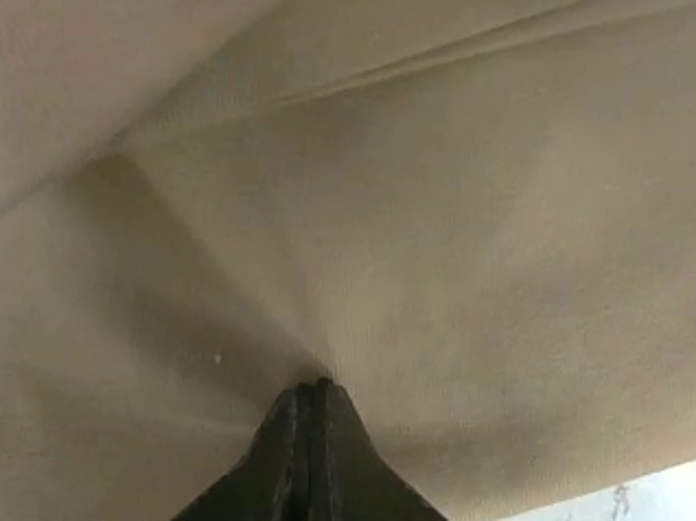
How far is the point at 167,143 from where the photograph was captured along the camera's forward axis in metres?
0.12

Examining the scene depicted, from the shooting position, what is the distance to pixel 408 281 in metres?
0.14

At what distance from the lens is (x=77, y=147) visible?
3.68 inches

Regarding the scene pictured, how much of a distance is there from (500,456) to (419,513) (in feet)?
0.21

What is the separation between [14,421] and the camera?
133 mm

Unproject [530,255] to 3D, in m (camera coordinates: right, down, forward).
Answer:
(0.030, -0.001, 0.142)

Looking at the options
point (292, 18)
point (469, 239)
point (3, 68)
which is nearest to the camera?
point (3, 68)

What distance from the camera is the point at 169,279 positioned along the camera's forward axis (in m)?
0.13

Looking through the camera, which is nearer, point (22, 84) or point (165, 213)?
point (22, 84)

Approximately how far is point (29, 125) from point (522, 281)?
0.275 ft

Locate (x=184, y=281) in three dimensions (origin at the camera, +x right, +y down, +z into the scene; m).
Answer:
(-0.025, 0.003, 0.133)

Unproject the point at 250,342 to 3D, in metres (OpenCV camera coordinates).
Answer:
(-0.016, 0.013, 0.138)

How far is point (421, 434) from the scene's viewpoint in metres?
0.15

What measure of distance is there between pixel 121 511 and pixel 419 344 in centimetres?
5.7

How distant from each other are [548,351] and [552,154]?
3.4 centimetres

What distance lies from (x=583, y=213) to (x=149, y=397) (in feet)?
0.25

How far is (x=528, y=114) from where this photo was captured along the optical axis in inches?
5.33

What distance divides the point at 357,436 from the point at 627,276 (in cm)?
5.6

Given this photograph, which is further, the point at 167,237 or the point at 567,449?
the point at 567,449

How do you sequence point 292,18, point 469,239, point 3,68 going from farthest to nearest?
point 469,239, point 292,18, point 3,68

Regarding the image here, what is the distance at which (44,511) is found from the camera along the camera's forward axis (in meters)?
0.14

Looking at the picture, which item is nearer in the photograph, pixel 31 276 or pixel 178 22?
pixel 178 22

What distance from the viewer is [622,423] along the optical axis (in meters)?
0.15
